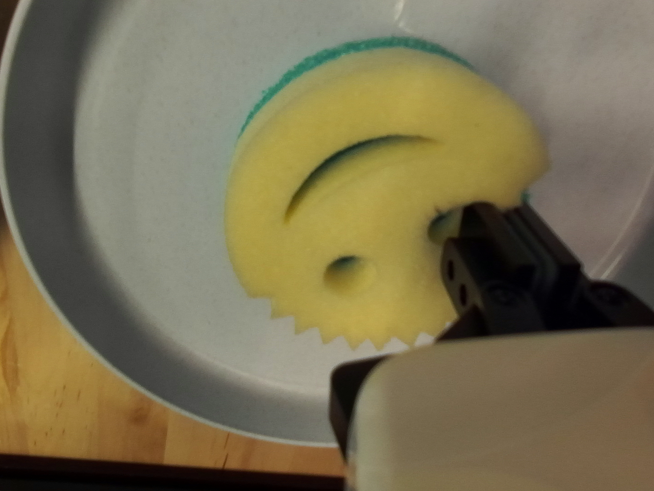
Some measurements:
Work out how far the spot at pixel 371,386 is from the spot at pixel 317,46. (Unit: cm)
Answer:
11.8 centimetres
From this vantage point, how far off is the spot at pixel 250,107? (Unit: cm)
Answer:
16.3 centimetres, roughly.
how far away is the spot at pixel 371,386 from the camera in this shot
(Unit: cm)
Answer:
Looks like 7.6 centimetres.
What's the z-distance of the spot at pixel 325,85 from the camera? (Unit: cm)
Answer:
Somewhere near 12.8 centimetres.
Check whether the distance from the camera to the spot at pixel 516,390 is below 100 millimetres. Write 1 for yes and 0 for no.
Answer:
1
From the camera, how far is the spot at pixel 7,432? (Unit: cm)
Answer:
Close to 23.9 centimetres.
